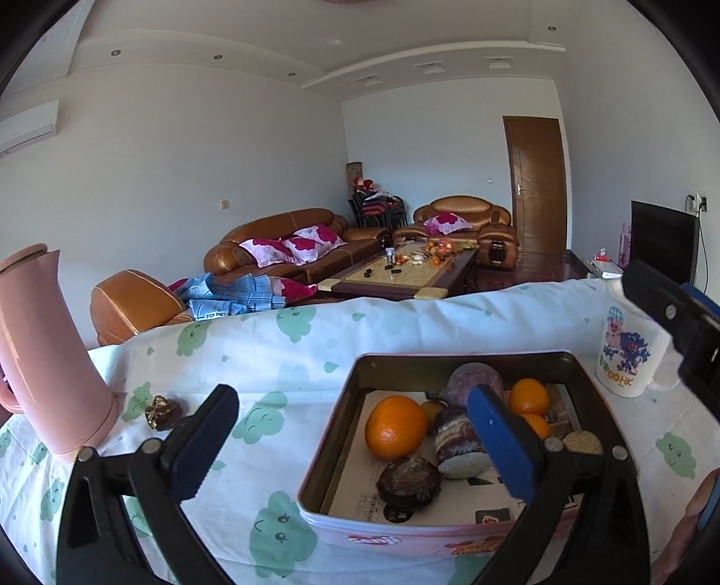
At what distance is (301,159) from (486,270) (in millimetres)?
2800

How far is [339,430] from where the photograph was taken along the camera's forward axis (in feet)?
0.602

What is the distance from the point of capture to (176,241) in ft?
6.912

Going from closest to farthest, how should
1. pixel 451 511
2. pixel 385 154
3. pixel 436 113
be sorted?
pixel 451 511 < pixel 436 113 < pixel 385 154

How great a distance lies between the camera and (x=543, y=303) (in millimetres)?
259

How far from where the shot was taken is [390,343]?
26.7cm

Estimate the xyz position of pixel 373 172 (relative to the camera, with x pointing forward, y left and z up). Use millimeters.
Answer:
(4137, -360, 2224)

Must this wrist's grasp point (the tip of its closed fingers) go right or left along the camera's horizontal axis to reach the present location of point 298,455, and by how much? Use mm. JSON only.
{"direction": "left", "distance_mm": 42}

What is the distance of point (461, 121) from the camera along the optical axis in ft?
10.400

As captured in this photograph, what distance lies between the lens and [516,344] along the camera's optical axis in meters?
0.245

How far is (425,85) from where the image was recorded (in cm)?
312.9

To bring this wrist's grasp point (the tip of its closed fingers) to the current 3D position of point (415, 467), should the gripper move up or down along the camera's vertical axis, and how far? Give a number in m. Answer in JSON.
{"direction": "down", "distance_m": 0.063}

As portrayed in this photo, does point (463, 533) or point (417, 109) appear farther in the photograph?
point (417, 109)

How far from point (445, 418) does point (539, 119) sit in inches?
179.72

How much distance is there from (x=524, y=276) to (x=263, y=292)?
2.769 meters

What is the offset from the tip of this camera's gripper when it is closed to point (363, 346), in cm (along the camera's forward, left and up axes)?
(13.9, -1.2, -0.3)

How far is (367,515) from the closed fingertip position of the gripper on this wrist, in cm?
9.9

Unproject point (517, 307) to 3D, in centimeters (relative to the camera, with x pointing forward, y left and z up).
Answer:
(26.4, -18.2, 0.0)

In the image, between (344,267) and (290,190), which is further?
(290,190)

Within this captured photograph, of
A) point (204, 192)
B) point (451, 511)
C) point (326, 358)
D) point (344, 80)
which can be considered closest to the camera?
point (451, 511)

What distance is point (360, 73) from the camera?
279.4 centimetres

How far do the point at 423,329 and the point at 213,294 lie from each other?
1.167m

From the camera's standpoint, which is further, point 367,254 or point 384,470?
point 367,254

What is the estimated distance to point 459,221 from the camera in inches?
122.39

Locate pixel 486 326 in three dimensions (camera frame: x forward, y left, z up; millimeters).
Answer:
(258, -137, -19)

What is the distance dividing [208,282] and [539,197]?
4.212 meters

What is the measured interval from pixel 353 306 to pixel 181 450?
24.3 cm
